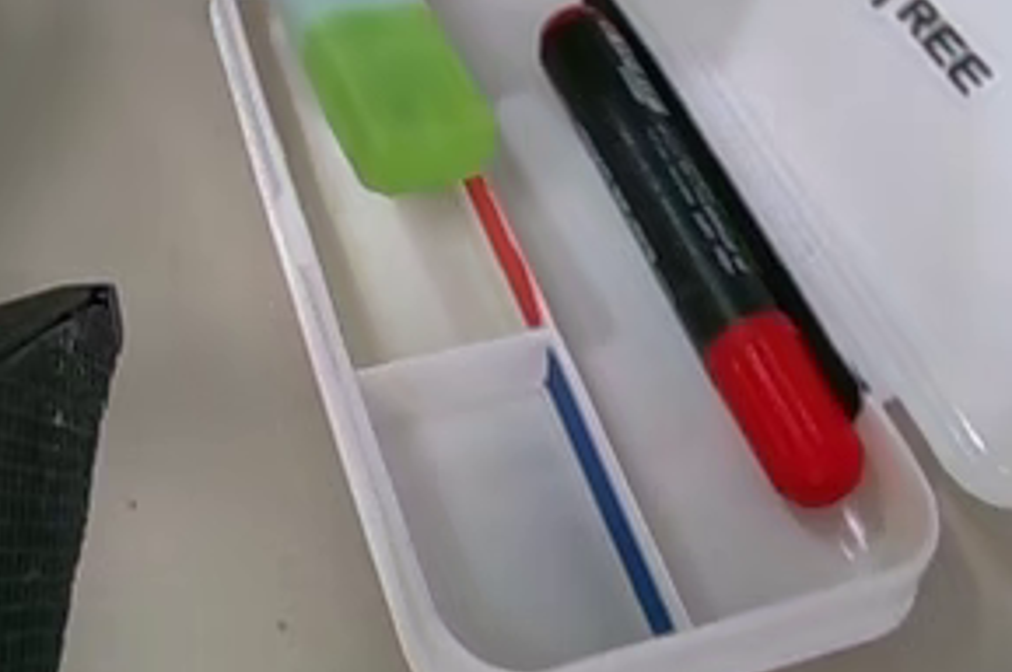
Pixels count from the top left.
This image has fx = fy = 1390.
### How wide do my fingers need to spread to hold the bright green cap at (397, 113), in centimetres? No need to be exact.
3

